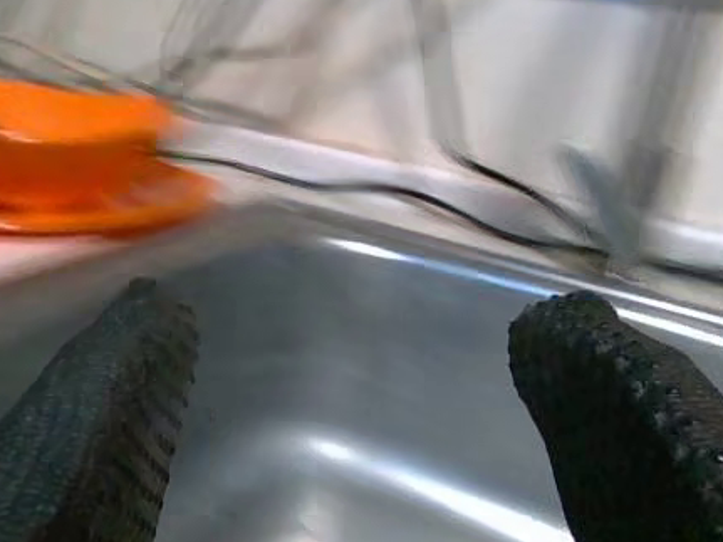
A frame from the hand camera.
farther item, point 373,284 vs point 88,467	point 373,284
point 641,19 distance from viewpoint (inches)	17.8
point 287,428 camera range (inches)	18.5
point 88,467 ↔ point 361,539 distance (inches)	16.0
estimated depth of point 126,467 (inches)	2.7
